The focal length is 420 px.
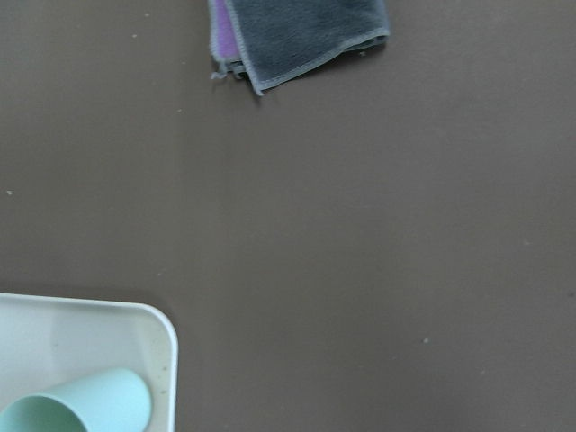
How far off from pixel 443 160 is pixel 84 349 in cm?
31.7

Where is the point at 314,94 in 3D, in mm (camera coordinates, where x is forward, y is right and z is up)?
(309, 19, 90)

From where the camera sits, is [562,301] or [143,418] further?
[143,418]

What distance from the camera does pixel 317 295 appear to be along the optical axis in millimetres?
305

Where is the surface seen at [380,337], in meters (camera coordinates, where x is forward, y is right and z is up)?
(0.295, 0.065, -0.087)

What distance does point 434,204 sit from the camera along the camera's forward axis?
290 millimetres

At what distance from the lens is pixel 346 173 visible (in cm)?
30.3

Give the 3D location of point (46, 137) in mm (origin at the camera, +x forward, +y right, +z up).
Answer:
(355, -207, 66)

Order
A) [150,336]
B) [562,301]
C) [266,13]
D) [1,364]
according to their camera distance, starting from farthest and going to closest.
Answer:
[1,364]
[150,336]
[266,13]
[562,301]

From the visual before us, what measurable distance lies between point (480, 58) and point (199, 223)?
23.5 centimetres

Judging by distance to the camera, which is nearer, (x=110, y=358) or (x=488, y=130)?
(x=488, y=130)

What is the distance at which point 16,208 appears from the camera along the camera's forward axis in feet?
1.177

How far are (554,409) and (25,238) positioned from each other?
0.423 m

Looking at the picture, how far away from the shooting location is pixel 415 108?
0.967 feet

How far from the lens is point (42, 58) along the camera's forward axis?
0.358 metres

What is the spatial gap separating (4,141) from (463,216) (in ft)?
1.253

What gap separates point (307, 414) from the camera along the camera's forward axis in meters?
0.304

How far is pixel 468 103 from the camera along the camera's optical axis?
28.8 centimetres

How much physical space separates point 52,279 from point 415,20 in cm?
35.1

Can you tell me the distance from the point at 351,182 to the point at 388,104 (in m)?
0.061

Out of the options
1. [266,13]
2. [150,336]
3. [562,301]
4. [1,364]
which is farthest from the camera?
[1,364]

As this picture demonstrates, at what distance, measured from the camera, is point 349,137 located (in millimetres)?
303
